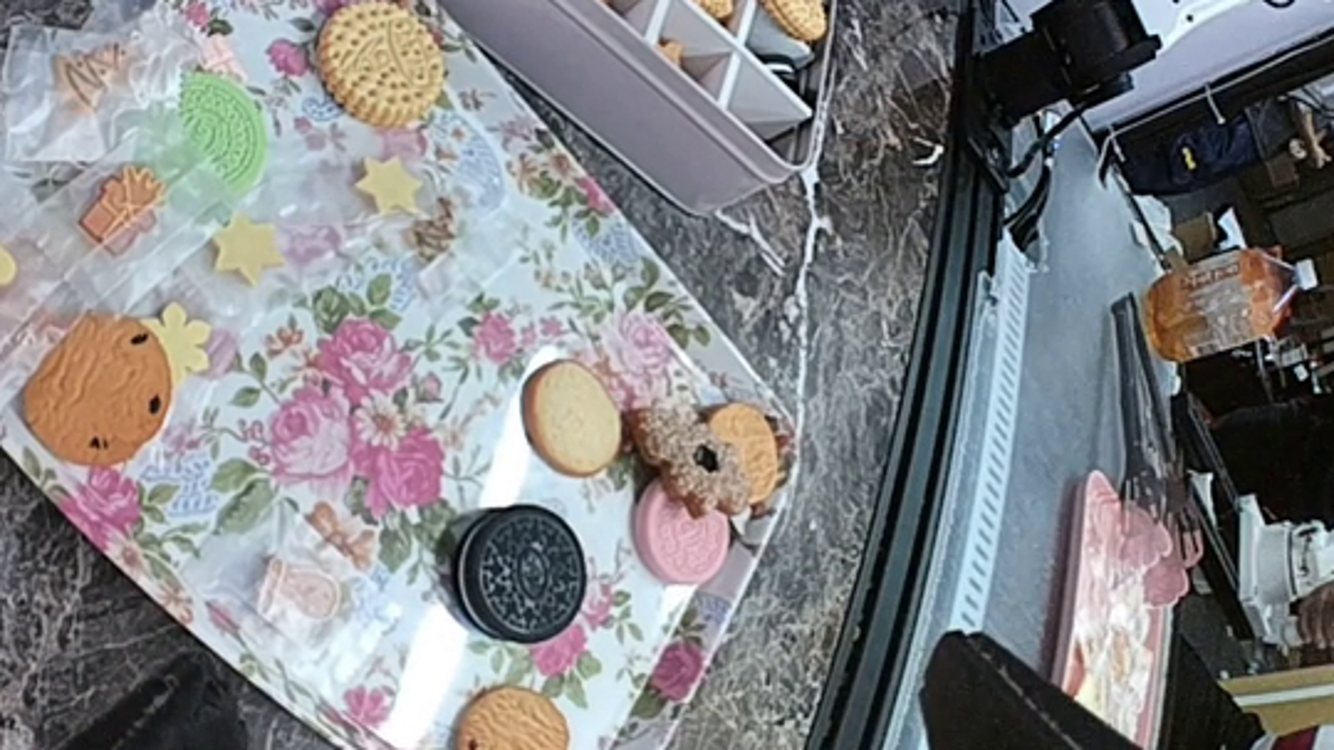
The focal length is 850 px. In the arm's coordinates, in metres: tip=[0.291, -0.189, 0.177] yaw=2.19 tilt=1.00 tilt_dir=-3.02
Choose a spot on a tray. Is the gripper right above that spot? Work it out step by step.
Tray: at (585, 290)
Spot straight below the gripper: (247, 633)
Gap right in the picture ~ 0.119 m
Gap up in the picture ~ 0.129 m
Picture right, in the arm's axes = (cos(yaw), sin(yaw)) = (cos(2.19), sin(2.19)) = (-0.580, 0.814)
Picture up, in the arm's axes = (-sin(yaw), cos(yaw)) = (-0.814, -0.580)
Move = gap right * picture right + gap up * picture up = 0.119 * (-0.580, 0.814) + 0.129 * (-0.814, -0.580) = (-0.174, 0.022) m
New position = tip + move = (0.291, -0.189) + (-0.174, 0.022) = (0.117, -0.167) m
Length of the move = sqrt((-0.174)**2 + 0.022**2) = 0.175 m
Lined up (within 0.02 m)? 0.175 >= 0.02, so no
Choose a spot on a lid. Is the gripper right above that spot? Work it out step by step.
Lid: at (520, 558)
Spot straight below the gripper: (247, 633)
Gap right in the picture ~ 0.084 m
Gap up in the picture ~ 0.027 m
Picture right, in the arm's axes = (cos(yaw), sin(yaw)) = (cos(2.19), sin(2.19)) = (-0.580, 0.814)
Picture up, in the arm's axes = (-sin(yaw), cos(yaw)) = (-0.814, -0.580)
Move = gap right * picture right + gap up * picture up = 0.084 * (-0.580, 0.814) + 0.027 * (-0.814, -0.580) = (-0.071, 0.053) m
New position = tip + move = (0.291, -0.189) + (-0.071, 0.053) = (0.220, -0.136) m
Length of the move = sqrt((-0.071)**2 + 0.053**2) = 0.089 m
Lined up (within 0.02 m)? 0.089 >= 0.02, so no
